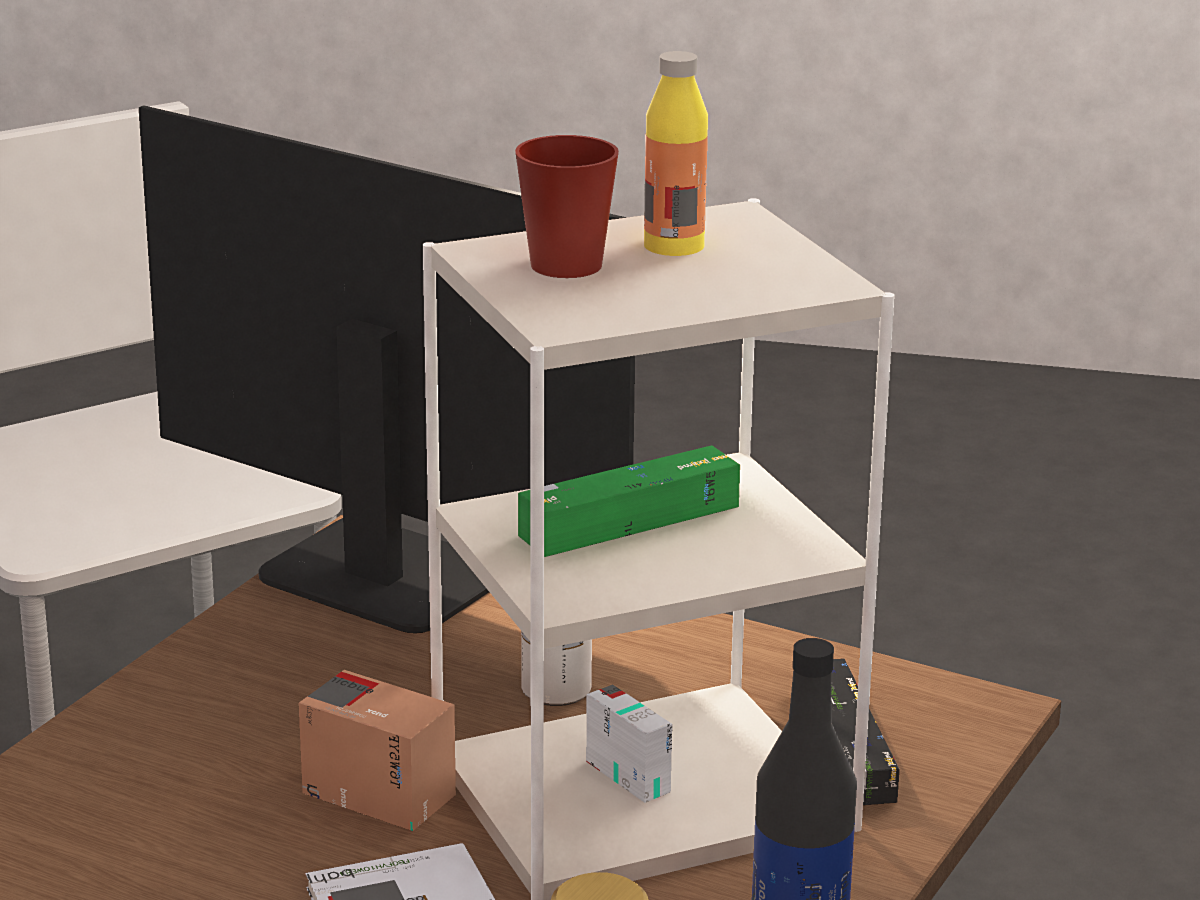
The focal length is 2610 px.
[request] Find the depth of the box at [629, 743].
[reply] 7.4 feet.
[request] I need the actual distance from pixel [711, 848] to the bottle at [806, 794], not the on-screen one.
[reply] 0.9 feet.
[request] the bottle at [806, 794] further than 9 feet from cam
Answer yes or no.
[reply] No.
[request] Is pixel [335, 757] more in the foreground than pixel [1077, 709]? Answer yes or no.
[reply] Yes.
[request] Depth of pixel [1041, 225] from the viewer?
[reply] 15.3 feet.
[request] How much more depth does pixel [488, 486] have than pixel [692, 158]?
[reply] 1.5 feet.
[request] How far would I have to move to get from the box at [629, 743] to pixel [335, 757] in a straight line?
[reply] 0.8 feet.
